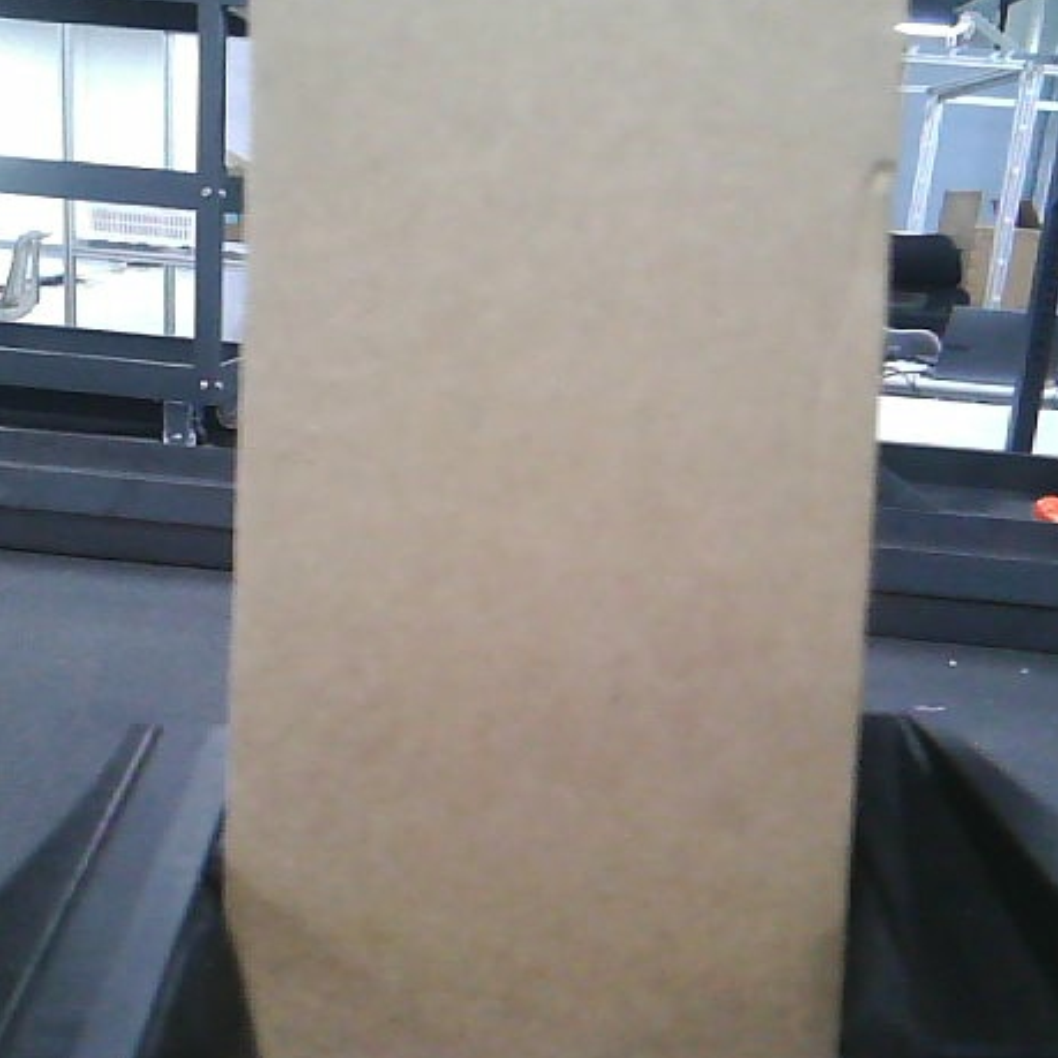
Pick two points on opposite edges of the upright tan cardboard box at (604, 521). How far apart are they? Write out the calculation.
Real span ≈ 5.1 cm
Opposite edges: (237, 509), (870, 530)
Span in pixels = √((870 - 237)² + (530 - 509)²) = 633 px
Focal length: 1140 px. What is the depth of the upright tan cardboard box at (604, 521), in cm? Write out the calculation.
Distance from the camera = focal length × real span / span in pixels = 1140 × 5.1 / 633 = 9.2 cm
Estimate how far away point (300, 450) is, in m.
0.092
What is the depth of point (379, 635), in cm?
9.3
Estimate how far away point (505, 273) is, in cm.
9.1
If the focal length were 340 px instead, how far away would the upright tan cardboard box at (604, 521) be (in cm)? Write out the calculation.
Distance from the camera = focal length × real span / span in pixels = 340 × 5.1 / 633 = 2.7 cm
